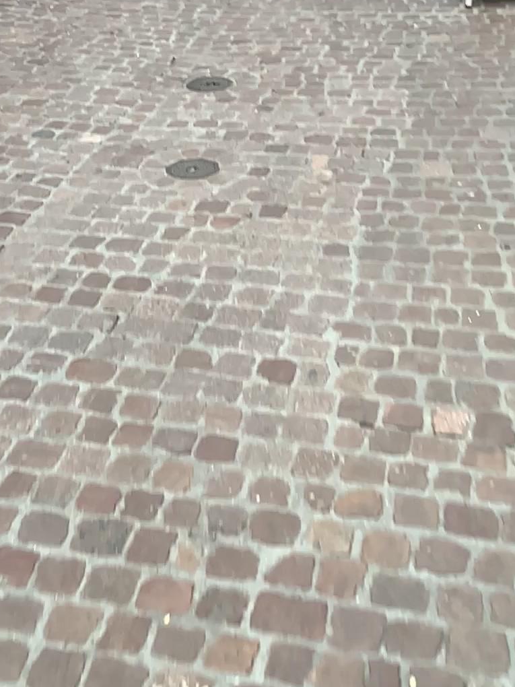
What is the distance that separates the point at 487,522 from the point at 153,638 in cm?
71

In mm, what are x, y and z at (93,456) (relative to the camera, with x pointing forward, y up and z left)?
(2392, -247, 362)

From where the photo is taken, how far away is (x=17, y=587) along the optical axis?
6.73 ft

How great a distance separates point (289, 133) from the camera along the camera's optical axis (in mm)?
4016

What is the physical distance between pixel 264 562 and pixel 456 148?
7.07 ft

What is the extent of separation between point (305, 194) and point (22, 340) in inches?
46.9

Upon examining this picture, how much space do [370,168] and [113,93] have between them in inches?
50.8

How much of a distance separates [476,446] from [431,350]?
385 mm

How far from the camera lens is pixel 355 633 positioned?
1976 millimetres

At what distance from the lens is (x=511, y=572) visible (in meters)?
2.10

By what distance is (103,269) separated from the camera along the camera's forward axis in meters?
3.11

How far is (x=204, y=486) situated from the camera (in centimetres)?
231

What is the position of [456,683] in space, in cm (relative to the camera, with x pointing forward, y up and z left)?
(188, -56, -33)

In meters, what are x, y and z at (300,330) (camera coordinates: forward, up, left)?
(2.84, 0.04, -0.11)

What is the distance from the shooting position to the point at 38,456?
2386 millimetres

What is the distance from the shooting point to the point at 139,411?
2538 mm

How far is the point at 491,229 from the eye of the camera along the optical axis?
3.30m
